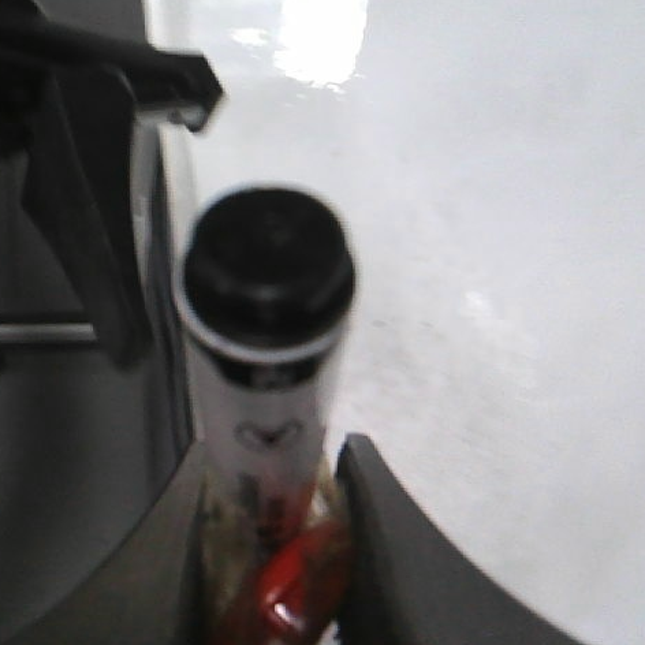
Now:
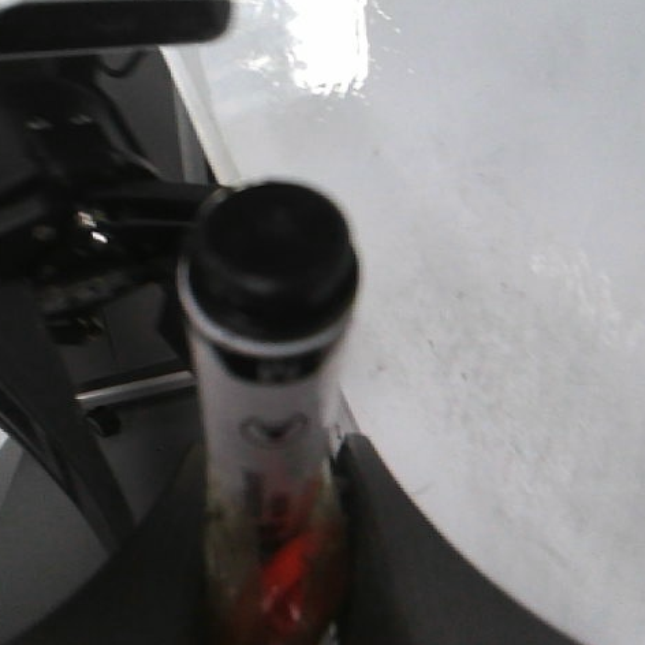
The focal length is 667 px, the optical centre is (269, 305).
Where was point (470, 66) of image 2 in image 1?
[457, 88]
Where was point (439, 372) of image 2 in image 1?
[350, 404]
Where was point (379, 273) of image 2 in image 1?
hidden
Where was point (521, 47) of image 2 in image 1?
[513, 80]
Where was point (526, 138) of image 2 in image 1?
[497, 178]
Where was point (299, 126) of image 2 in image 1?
[266, 107]
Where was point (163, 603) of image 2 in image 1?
on the gripper
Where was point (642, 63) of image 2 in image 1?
[635, 128]
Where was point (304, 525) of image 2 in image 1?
moved
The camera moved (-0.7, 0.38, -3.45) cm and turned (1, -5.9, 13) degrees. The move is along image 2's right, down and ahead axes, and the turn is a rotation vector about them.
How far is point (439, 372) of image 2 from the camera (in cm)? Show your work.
Match in image 1: (350, 404)
Lens distortion: small
Corrected for the turn = (350, 404) rotated by (-1, 5.9, -13) degrees = (443, 389)
Shift in y = 389 - 372 = 17 px
Pixels from centre = 389 - 305 = 84 px
Depth = (focal length * move down - pixels from centre * move ahead) / shift = (667 * 0.38 - 84 * (-3.45)) / 17 = (253.46 - (-289.8)) / 17 = 543.26 / 17 = 32.0 cm
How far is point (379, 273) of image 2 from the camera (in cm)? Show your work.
Match in image 1: hidden, so can't triangulate
Depth by eye: about 36.7 cm
